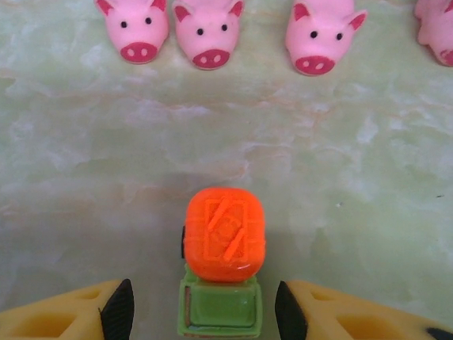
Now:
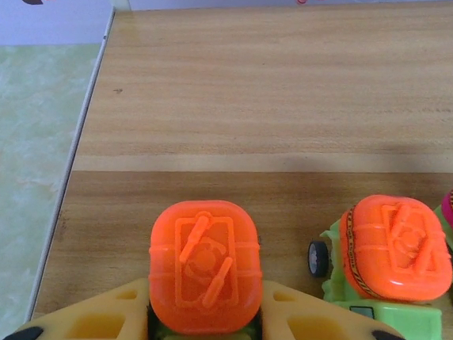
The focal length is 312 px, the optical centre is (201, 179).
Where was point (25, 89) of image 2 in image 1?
out of view
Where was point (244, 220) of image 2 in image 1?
moved
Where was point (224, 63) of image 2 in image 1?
out of view
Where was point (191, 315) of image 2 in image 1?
moved
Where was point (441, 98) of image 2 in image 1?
out of view
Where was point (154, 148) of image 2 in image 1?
out of view
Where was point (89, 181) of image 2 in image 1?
out of view
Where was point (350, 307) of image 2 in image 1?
on the gripper
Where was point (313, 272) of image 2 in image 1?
moved
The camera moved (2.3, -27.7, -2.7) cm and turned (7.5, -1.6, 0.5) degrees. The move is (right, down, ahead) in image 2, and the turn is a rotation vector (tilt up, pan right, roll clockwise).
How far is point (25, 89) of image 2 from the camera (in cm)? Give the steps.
Same point in image 1: out of view, so can't triangulate
Depth ~ 39.3 cm
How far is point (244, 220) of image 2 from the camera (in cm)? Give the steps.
Same point in image 1: it moved, so can't triangulate
Depth ~ 6.8 cm
